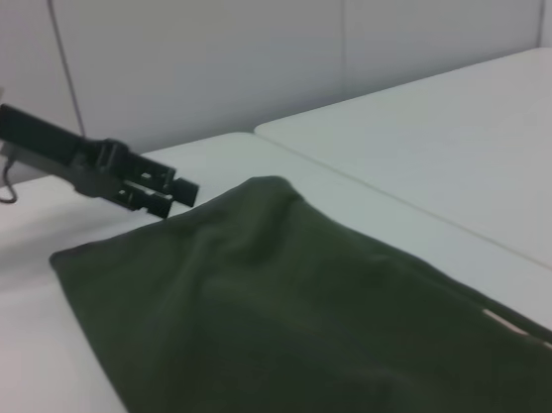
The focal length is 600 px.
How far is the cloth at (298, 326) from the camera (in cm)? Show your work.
Actual size: about 30.0 cm
Opposite edges: (81, 326), (538, 326)
Size in pixels = 538 - 81 = 457 px
Depth = focal length * actual size / size in pixels = 600 * 30.0 / 457 = 39.4 cm
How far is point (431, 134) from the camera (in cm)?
71.3
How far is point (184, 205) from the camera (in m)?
0.558
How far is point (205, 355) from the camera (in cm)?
37.1
